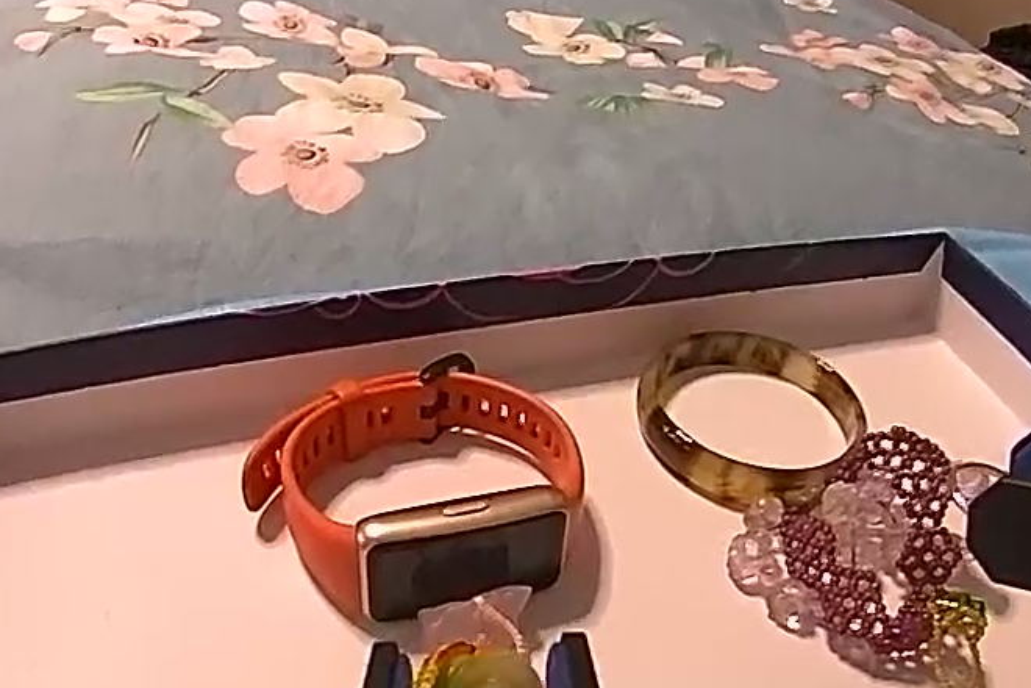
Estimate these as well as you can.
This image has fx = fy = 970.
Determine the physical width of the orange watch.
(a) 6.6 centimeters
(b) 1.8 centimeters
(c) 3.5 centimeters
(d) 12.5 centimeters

a

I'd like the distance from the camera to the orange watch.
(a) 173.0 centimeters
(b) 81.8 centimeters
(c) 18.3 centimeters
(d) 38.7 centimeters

c

